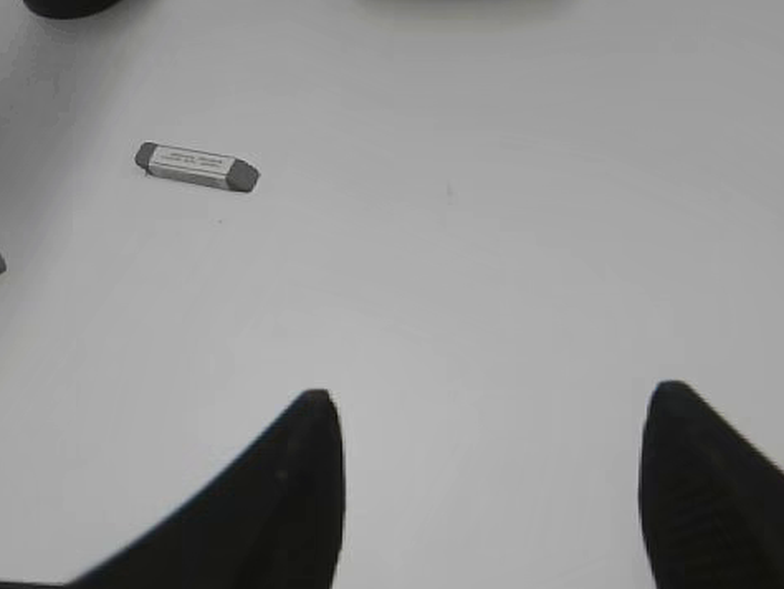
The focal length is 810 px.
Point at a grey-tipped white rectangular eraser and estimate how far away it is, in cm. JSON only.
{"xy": [174, 162], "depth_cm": 44.3}
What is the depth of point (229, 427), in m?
0.373
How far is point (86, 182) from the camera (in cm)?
45.0
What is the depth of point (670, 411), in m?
0.108
